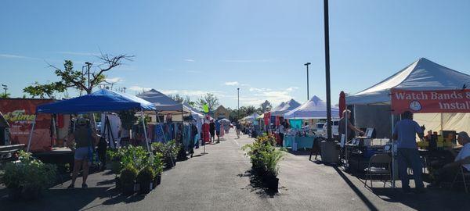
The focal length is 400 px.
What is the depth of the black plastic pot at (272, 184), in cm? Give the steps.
Edge pixels: (272, 177), (272, 192)
Actual size ≈ 34.6 cm
Size in the image = 192 - 177 = 15 px
Distance = focal length · actual size / size in the image = 400 · 34.6 / 15 = 922.7 cm
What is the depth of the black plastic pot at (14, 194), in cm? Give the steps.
Edge pixels: (7, 192), (21, 192)
Actual size ≈ 28.6 cm
Size in the image = 21 - 7 = 14 px
Distance = focal length · actual size / size in the image = 400 · 28.6 / 14 = 817.1 cm
